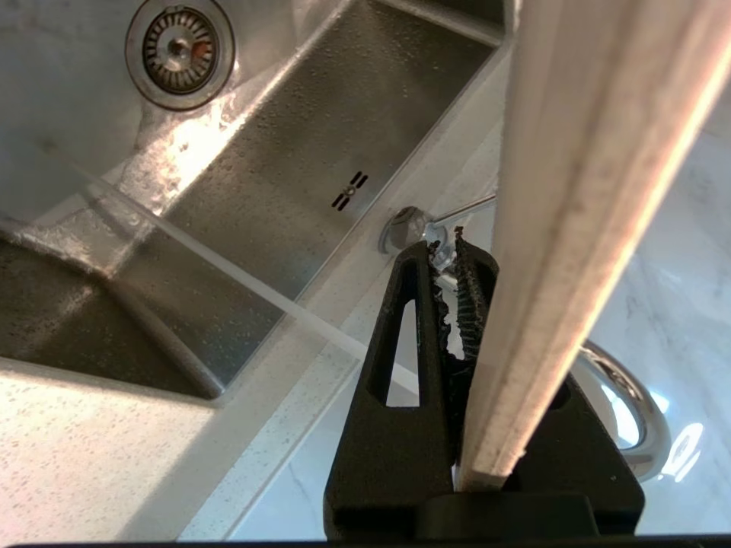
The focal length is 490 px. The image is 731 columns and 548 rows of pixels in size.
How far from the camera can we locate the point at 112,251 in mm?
551

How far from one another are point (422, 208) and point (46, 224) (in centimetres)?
38.2

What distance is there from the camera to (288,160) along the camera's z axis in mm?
562

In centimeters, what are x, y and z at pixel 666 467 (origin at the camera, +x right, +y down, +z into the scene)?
(28.9, 18.6, 44.7)

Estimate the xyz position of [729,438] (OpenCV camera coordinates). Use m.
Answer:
(0.350, 0.158, 0.442)

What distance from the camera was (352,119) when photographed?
561 millimetres

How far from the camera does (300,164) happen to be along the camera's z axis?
0.557m

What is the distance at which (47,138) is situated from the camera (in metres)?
0.451

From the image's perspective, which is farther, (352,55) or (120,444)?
(352,55)

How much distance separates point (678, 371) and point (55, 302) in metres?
0.594

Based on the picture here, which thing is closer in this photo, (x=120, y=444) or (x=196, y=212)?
(x=120, y=444)

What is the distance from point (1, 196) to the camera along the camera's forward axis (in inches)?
17.50

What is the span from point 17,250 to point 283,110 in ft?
0.986

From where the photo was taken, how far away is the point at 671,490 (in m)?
0.439

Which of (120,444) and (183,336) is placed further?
(183,336)

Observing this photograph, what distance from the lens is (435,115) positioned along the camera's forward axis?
541 millimetres

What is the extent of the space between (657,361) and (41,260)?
0.609 meters

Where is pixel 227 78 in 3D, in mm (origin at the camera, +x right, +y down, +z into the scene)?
(-150, -214, 550)

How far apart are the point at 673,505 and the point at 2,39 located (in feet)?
2.255

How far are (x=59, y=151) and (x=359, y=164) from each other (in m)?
0.281

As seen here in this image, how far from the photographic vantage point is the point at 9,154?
43.5 cm
